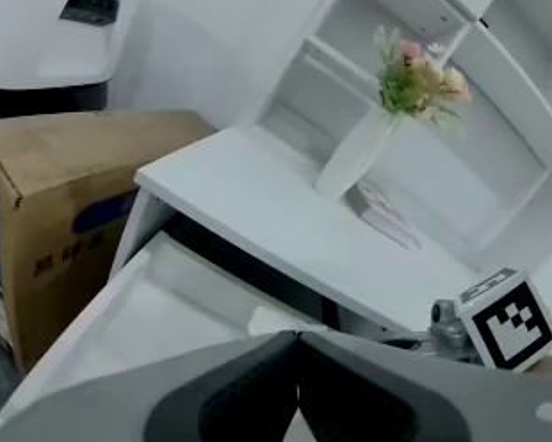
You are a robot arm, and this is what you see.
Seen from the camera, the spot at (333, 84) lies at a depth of 75.3cm.
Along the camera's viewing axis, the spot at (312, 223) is 41.1cm out.
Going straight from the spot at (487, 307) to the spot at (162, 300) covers 41.2cm.
